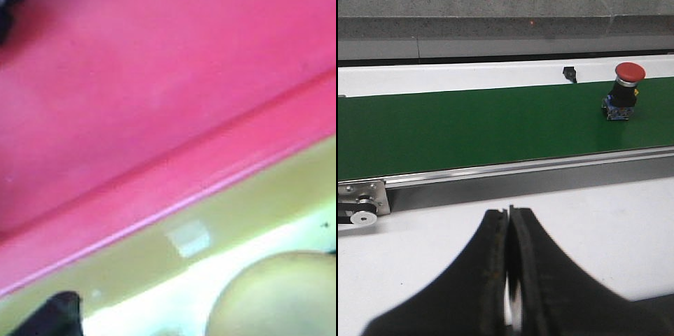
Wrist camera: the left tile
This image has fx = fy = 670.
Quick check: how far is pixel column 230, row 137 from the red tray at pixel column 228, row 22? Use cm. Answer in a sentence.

The 3D distance between pixel column 230, row 137 and the red tray at pixel column 228, row 22 comes to 5.2 centimeters.

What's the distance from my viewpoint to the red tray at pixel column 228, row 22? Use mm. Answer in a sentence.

The z-distance from the camera to the red tray at pixel column 228, row 22 is 212 millimeters.

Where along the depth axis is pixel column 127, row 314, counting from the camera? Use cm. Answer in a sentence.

Measured from the camera, pixel column 127, row 314 is 21.2 centimeters away.

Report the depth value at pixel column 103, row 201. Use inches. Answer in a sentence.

In this image, the depth of pixel column 103, row 201 is roughly 7.3 inches.

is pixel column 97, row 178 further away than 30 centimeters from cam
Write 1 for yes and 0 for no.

0

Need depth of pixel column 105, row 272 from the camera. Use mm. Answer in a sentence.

Pixel column 105, row 272 appears at a camera distance of 195 millimeters.

